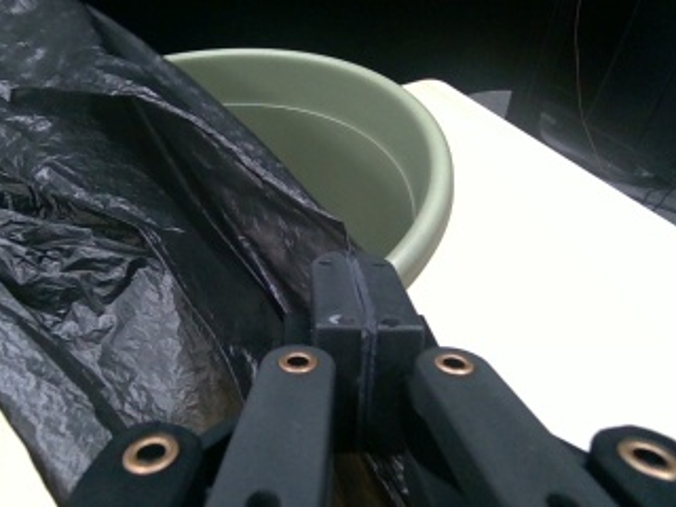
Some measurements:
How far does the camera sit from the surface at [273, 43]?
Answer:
119.0 centimetres
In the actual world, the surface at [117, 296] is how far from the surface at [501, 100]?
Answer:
175.5 centimetres
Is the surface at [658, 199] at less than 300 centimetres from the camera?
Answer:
yes
